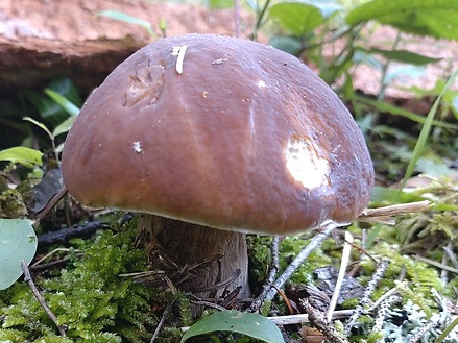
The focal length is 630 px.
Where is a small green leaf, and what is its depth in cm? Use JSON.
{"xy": [244, 327], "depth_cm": 20.0}
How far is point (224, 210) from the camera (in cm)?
17.9
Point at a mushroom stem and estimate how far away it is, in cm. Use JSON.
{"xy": [196, 256], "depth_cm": 23.3}
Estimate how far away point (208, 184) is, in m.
0.179
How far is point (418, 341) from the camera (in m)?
0.238
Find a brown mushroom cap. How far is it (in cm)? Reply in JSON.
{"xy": [218, 139], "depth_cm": 18.4}
